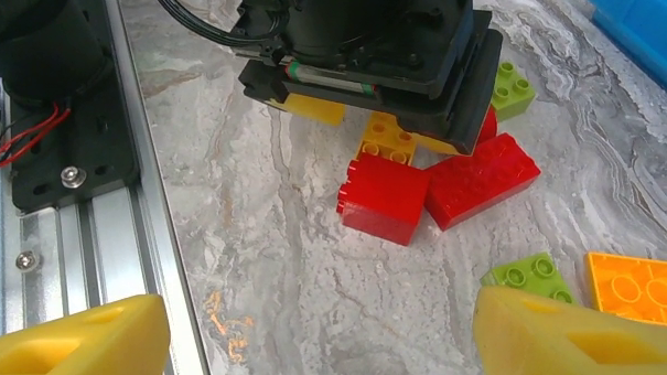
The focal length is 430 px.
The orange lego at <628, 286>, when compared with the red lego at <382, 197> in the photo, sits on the right.
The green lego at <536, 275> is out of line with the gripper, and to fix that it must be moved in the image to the left.
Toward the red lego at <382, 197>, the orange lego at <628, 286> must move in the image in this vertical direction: up.
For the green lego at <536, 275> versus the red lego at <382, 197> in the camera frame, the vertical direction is down.
